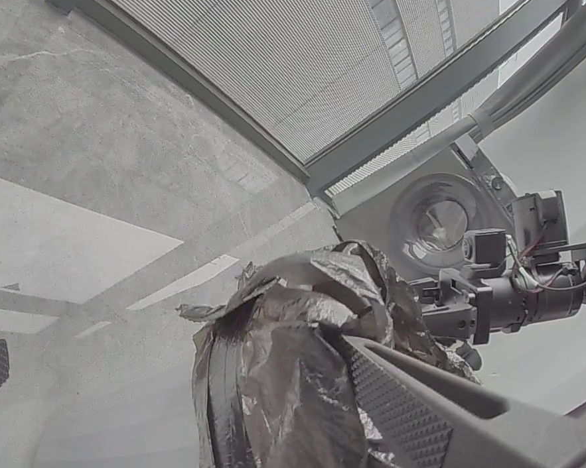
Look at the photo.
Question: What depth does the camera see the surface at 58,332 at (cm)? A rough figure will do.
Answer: 26 centimeters

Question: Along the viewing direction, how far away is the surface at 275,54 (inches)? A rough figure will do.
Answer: 41 inches

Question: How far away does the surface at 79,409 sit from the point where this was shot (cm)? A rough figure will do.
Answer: 25 centimeters

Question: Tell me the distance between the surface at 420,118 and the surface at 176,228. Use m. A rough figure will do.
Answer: 1.43 meters

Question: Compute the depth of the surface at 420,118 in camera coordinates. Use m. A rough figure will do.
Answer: 1.60 meters

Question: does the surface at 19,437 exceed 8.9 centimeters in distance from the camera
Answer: yes

